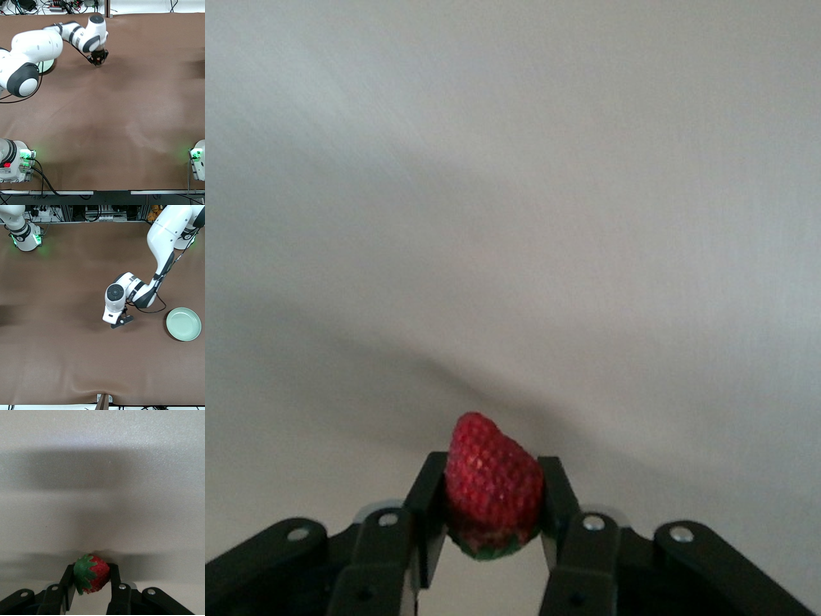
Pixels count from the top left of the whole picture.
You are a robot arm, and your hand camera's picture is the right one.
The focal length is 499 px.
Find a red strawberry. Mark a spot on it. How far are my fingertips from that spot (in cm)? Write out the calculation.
Where the fingertips would meet: at (495, 501), depth ≈ 16.4 cm
Red strawberry: at (494, 481), depth ≈ 13.1 cm
Ahead = object depth - fingertip depth = 13.1 - 16.4 = -3.3 cm
Right of the fingertips ≈ 0.2 cm
Down from the fingertips ≈ -1.8 cm
Straight-line distance = √(ahead² + right² + down²) = √((-3.3)² + 0.2² + (-1.8)²) = 3.8 cm
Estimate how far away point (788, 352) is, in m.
0.17
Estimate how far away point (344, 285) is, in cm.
17.8
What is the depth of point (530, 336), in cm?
17.7
